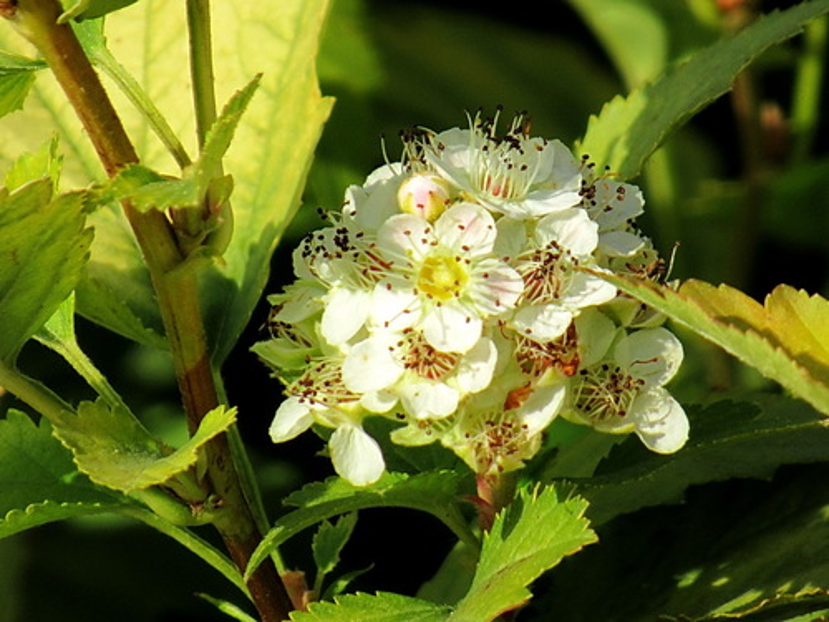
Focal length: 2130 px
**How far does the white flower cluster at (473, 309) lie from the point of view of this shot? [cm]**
18.0 cm

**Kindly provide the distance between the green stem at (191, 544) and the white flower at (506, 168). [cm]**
4.4 cm

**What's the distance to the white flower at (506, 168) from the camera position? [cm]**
18.8 cm

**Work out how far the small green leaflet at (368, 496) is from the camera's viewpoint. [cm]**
18.1 cm

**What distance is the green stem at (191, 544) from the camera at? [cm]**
19.1 cm

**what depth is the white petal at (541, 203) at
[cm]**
18.4 cm

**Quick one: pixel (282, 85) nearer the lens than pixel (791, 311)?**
no

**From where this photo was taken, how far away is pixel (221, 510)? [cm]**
18.7 cm

